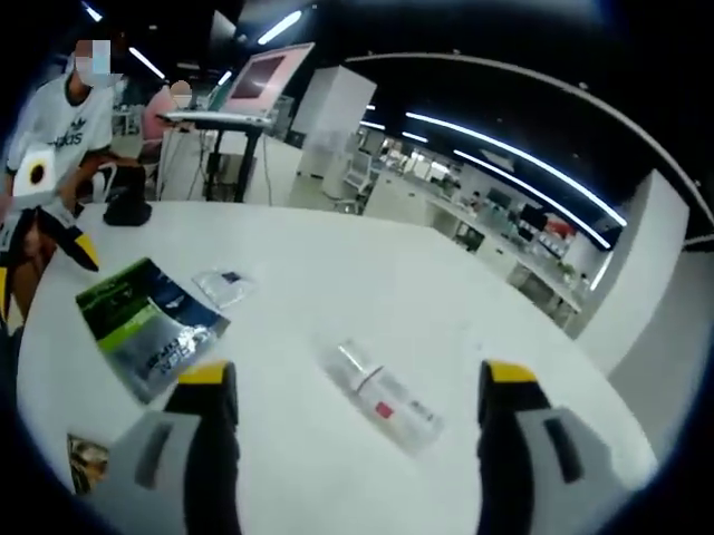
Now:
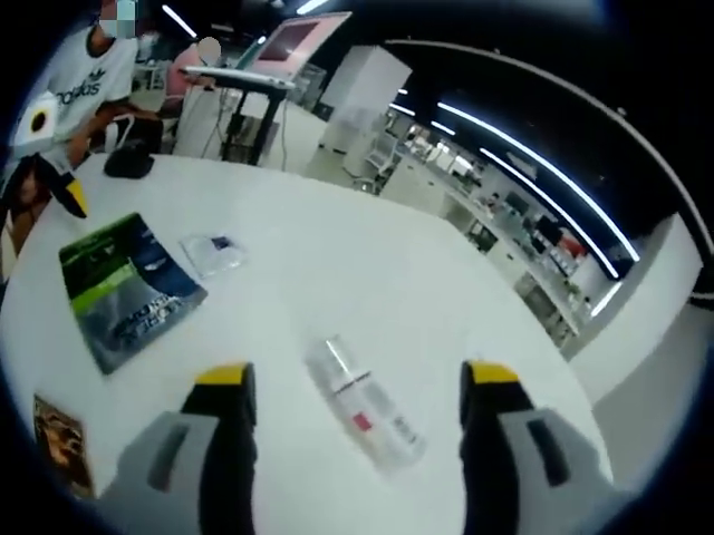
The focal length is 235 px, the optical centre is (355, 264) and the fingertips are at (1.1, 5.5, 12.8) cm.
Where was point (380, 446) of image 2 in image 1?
[401, 428]
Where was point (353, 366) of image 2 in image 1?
[366, 364]
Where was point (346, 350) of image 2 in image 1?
[359, 351]
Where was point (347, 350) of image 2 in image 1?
[360, 352]
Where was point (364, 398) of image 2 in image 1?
[381, 390]
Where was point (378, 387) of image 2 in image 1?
[392, 377]
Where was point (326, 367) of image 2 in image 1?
[344, 369]
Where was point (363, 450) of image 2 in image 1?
[387, 436]
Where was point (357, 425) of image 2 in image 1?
[379, 414]
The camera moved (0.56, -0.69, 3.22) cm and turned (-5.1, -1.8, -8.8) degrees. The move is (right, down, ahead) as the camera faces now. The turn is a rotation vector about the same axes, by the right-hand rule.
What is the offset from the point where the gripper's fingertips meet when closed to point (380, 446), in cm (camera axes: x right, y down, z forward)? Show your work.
Same point in image 1: (401, 428)
Lens distortion: too large to triangulate
Depth by eye: about 13.6 cm
Right of the camera: about 1.9 cm
Down from the camera: about 13.7 cm
From the fingertips = (right, down, depth) - fingertips = (1.9, 13.7, 13.6) - (1.1, 5.5, 12.8) = (0.8, 8.2, 0.8) cm
Between the fingers? no
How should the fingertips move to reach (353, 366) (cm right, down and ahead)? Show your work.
Same point in image 1: (366, 364)
Lens distortion: small
With the camera's turn undone = (366, 364) rotated by (5.1, 1.8, 8.8) degrees = (360, 341)
Shift in y = 341 - 366 = -25 px
Pixels from centre = 341 - 264 = 77 px
Depth = (focal length * move down - pixels from centre * move ahead) / shift = (235 * (-0.69) - 77 * 3.22) / (-25) = (-162.15 - 247.94) / (-25) = -410.09 / (-25) = 16.4 cm
Right of the camera: about -0.2 cm
Down from the camera: about 7.6 cm
From the fingertips = (right, down, depth) - fingertips = (-0.2, 7.6, 16.4) - (1.1, 5.5, 12.8) = (-1.3, 2.1, 3.6) cm
Between the fingers? no
